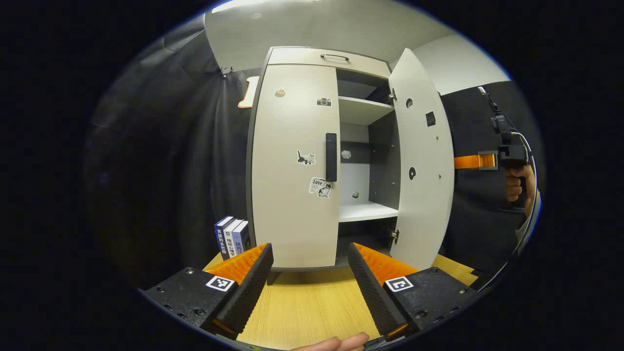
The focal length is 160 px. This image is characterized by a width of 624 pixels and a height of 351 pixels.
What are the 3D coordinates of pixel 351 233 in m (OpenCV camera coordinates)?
(0.208, 0.325, 0.738)

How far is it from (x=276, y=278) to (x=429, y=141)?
0.76 metres

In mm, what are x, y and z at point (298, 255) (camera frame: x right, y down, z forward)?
(-40, 274, 429)

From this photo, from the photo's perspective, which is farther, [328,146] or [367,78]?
[367,78]

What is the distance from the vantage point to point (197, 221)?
0.59m

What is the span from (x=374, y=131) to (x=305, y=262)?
66.6cm

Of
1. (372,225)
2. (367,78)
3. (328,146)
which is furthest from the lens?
(372,225)

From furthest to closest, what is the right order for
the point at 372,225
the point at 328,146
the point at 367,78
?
the point at 372,225
the point at 367,78
the point at 328,146

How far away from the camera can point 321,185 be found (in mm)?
416

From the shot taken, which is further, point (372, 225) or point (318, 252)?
point (372, 225)

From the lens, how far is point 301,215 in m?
0.42

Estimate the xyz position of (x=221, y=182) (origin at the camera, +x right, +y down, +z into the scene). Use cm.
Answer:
(-51.0, 3.2, 77.5)

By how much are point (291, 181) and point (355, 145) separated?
0.46m

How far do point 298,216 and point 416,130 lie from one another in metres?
0.44

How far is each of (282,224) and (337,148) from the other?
274 millimetres

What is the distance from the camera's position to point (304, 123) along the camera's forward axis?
40.4cm

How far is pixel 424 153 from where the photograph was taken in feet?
1.11

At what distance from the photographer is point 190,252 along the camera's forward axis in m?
0.48

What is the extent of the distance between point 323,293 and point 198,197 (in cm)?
74.5

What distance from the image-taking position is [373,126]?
25.58 inches

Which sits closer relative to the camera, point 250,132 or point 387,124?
point 250,132

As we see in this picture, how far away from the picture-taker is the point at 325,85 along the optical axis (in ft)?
1.35

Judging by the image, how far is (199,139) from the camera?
2.060 feet
